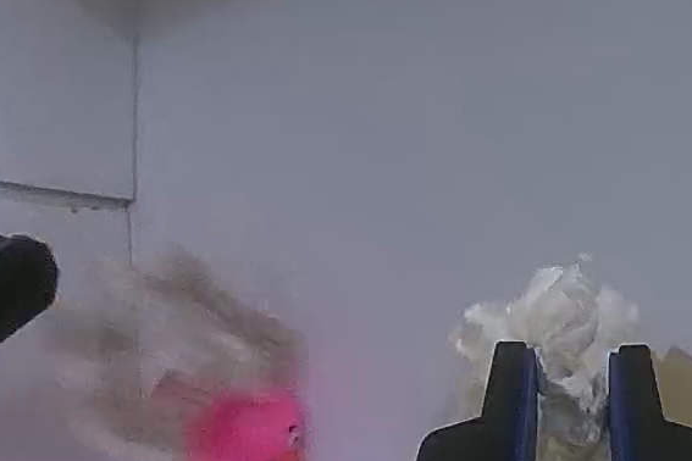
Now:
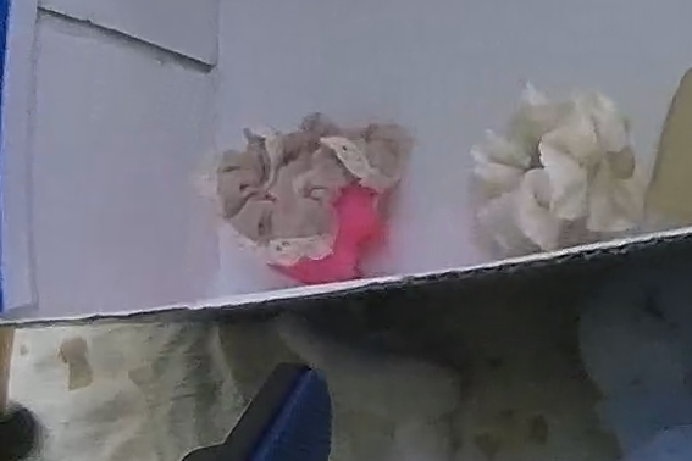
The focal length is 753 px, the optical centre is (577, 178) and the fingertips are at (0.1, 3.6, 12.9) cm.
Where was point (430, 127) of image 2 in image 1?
[330, 336]
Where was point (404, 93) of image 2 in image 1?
[319, 283]
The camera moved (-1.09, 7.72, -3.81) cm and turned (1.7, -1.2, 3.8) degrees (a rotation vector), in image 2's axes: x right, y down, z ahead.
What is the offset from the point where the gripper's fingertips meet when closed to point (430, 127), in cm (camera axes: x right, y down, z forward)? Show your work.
In image 1: (330, 336)
Lens distortion: significant, but it mostly cancels in the depth
Corrected for the turn = (330, 336) rotated by (-1.7, 1.2, -3.8) degrees = (357, 374)
Disparity in y = 374 - 127 = 247 px
Pixels from centre = 374 - 178 = 196 px
Depth = (focal length * move down - pixels from centre * move ahead) / disparity = (753 * 7.72 - 196 * (-3.81)) / 247 = (5813.16 - (-746.76)) / 247 = 6559.92 / 247 = 26.6 cm
Right of the camera = (x - centre x) * depth / focal length = (430 - 577) * 26.6 / 753 = -5.2 cm
Down from the camera = (y - centre y) * depth / focal length = (127 - 178) * 26.6 / 753 = -1.8 cm
From the fingertips = (right, down, depth) - fingertips = (-5.2, -1.8, 26.6) - (0.1, 3.6, 12.9) = (-5.3, -5.4, 13.7) cm
Between the fingers? no
